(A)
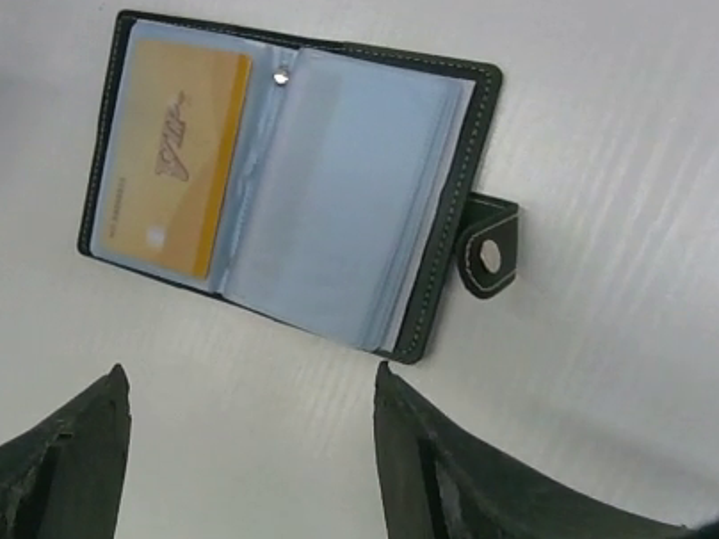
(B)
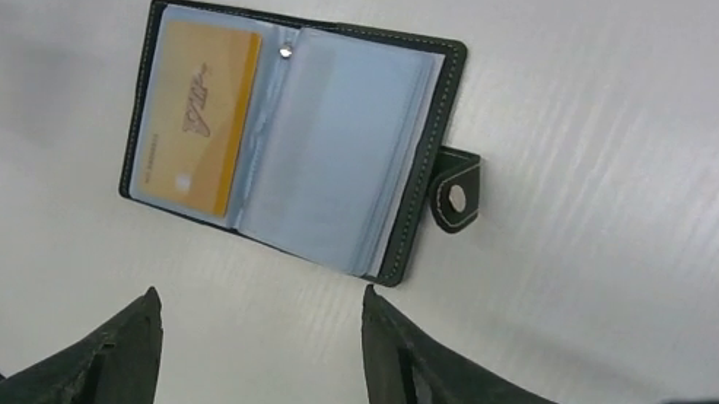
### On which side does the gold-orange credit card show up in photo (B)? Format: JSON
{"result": "left"}

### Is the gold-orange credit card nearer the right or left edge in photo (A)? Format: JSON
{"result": "left"}

